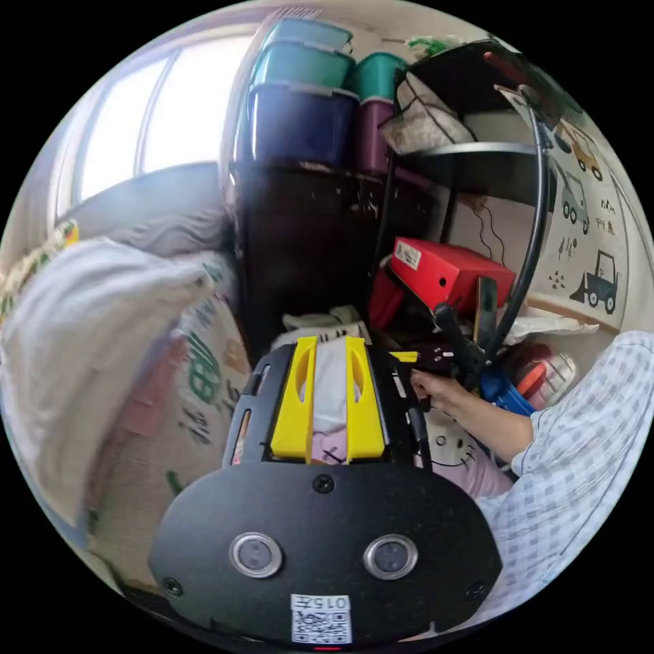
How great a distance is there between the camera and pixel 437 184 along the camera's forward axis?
1.853 ft

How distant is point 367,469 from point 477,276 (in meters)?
0.46

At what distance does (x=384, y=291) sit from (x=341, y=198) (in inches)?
14.69

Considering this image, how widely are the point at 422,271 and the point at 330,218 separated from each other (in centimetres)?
40.1

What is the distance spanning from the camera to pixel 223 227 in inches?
28.56

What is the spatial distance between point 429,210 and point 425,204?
35 millimetres

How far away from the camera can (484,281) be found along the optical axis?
1.060 feet

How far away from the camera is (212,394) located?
0.27 metres

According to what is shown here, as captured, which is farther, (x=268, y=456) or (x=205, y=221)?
(x=205, y=221)

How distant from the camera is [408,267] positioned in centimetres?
47.7

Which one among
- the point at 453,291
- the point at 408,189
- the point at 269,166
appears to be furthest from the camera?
the point at 408,189

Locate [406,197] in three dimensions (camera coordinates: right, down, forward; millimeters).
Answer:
(298, -525, 592)

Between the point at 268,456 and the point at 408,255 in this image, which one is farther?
the point at 408,255

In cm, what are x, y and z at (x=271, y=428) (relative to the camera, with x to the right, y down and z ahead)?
(-2.3, 3.7, 6.7)

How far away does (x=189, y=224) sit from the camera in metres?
0.64

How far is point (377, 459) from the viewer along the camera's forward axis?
0.190 feet

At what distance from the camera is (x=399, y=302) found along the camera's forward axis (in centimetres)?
58.3

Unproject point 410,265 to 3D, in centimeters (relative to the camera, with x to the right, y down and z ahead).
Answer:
(21.8, -18.2, 46.8)

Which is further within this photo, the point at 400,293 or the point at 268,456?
the point at 400,293

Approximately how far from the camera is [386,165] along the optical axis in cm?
51.2

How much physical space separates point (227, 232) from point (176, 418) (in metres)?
0.85

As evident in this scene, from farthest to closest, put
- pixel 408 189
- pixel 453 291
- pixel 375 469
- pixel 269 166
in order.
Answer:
pixel 408 189
pixel 269 166
pixel 453 291
pixel 375 469

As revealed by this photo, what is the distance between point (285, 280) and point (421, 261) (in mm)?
486
